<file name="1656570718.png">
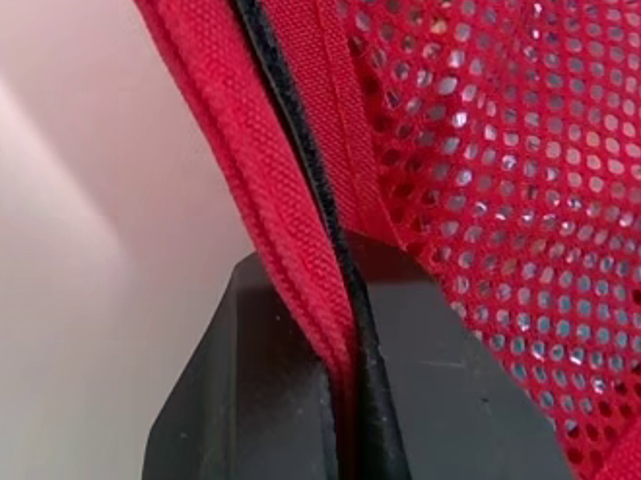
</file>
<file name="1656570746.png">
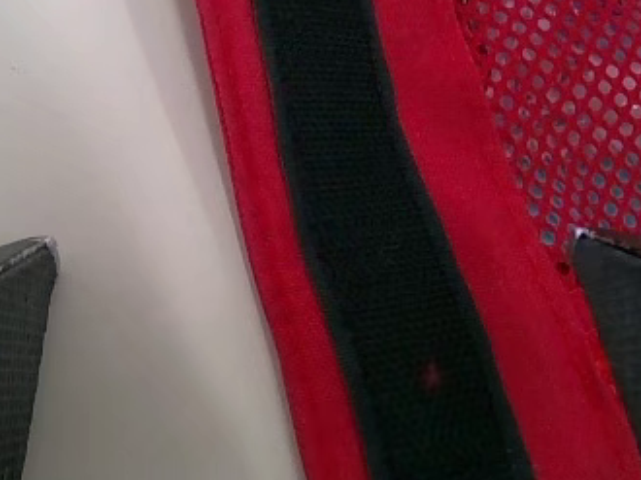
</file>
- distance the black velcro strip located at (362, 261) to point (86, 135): 4 cm
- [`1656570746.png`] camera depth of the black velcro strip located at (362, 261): 11 cm
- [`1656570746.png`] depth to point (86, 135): 10 cm
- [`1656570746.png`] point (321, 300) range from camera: 11 cm
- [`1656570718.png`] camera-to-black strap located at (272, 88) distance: 7 cm
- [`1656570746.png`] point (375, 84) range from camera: 12 cm
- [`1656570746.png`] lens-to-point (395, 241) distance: 11 cm
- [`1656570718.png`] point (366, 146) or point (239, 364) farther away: point (366, 146)
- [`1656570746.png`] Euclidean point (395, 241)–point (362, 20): 4 cm
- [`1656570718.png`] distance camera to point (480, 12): 11 cm
